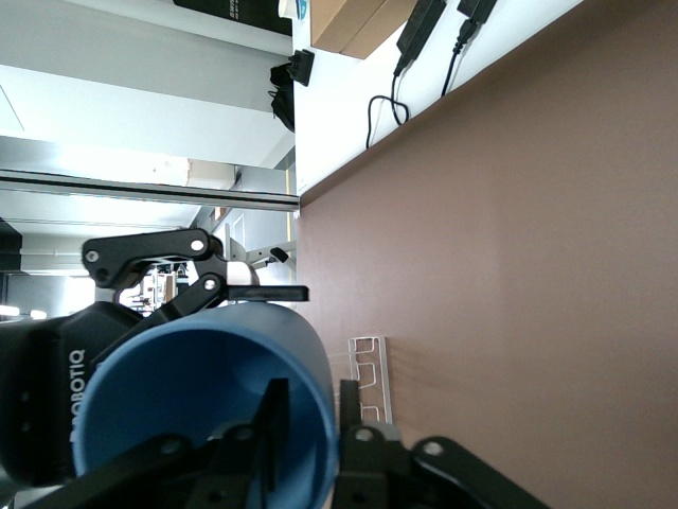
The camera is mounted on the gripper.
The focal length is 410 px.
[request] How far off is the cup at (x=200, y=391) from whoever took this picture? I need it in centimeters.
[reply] 17.8 centimeters
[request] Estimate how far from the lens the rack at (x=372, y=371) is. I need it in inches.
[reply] 34.2 inches
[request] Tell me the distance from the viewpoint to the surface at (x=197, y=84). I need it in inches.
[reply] 100.2 inches
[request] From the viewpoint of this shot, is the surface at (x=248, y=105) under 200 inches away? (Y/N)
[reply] Y
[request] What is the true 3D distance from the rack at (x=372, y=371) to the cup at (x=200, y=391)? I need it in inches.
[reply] 28.6 inches
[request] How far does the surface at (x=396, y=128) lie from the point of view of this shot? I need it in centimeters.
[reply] 82.4 centimeters
